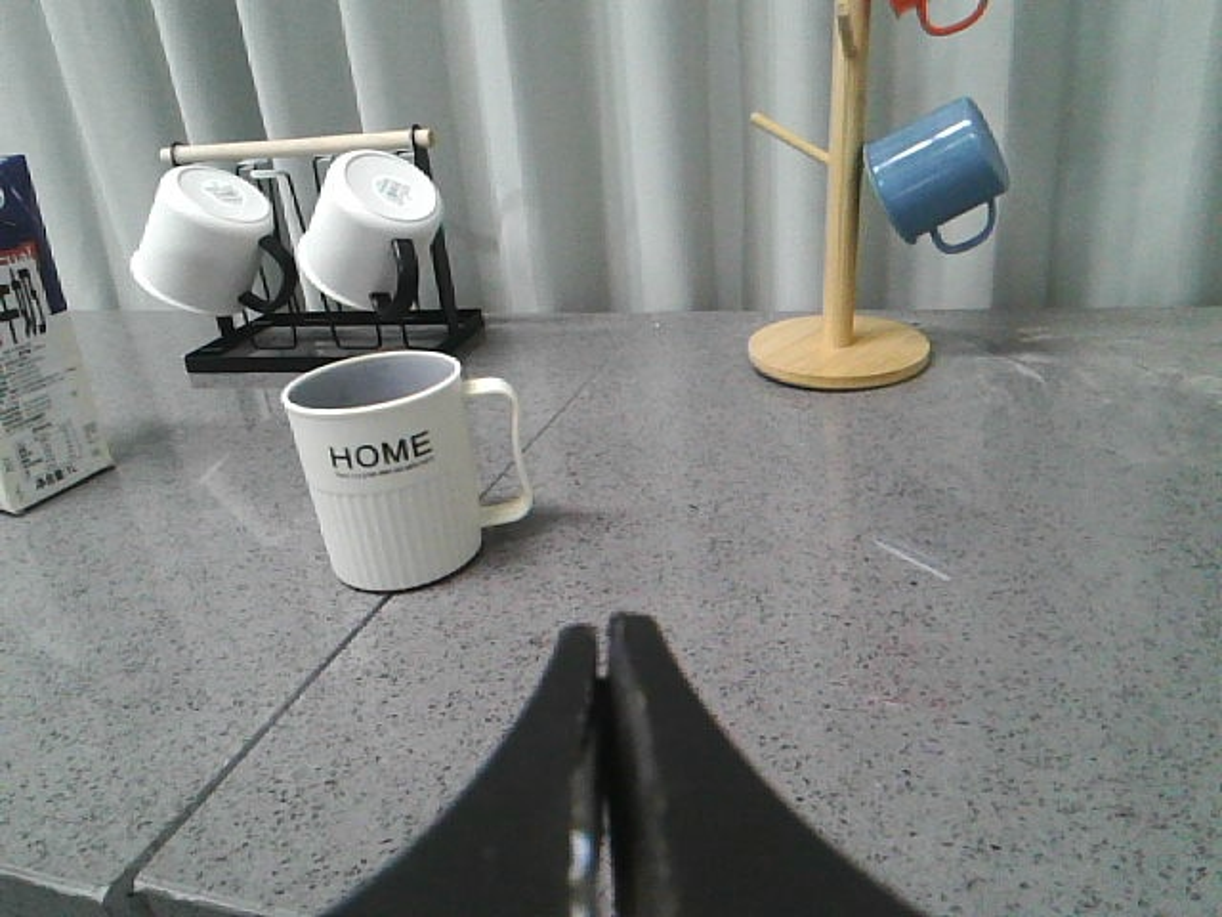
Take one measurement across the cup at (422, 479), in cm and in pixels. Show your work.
Real size ≈ 11.6 cm
Endpoints: (385, 353), (450, 571)
Apparent size = √((450 − 385)² + (571 − 353)²) = 227 px
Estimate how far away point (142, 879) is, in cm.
30.7
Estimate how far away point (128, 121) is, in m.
0.935
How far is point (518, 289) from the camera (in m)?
0.884
